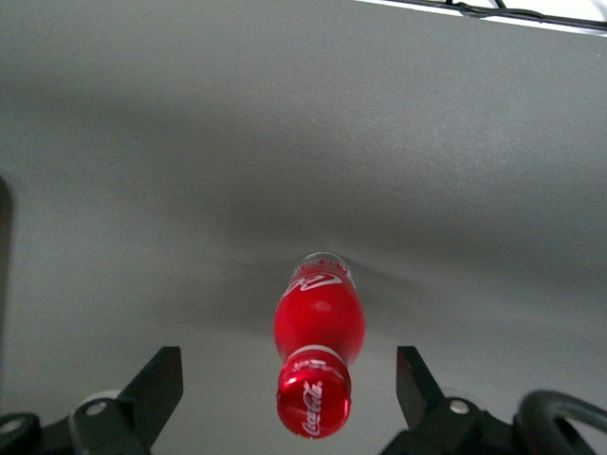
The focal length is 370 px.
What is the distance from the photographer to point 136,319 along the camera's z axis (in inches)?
12.58

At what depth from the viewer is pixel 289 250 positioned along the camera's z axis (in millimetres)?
308

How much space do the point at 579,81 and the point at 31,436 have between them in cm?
38.5

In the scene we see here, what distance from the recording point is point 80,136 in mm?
309

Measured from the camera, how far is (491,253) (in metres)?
0.301

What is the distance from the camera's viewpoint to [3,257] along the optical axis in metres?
0.321

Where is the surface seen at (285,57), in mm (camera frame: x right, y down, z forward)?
(-19, -139, 296)

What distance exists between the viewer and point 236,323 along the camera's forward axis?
31.5 centimetres

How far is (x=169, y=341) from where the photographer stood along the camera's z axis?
32.0 centimetres

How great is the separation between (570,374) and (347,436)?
0.197m

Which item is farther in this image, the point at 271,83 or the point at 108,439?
the point at 271,83

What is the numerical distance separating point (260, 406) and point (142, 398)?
0.237 metres

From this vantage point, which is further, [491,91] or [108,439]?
[491,91]

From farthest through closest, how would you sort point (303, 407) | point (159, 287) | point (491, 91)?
point (159, 287) > point (491, 91) > point (303, 407)

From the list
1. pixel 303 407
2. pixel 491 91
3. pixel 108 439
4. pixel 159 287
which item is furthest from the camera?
pixel 159 287

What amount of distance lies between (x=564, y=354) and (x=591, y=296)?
0.175 ft

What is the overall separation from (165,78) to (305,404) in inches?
11.04

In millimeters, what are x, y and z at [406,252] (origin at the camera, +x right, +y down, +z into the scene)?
(82, 21, 304)

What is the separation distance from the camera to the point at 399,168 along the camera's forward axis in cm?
29.9

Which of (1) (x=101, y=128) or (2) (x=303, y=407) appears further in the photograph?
(1) (x=101, y=128)

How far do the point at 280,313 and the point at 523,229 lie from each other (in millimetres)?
225

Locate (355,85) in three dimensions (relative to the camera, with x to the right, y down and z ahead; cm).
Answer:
(3.8, -11.5, 29.5)

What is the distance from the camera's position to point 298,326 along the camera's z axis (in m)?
0.168
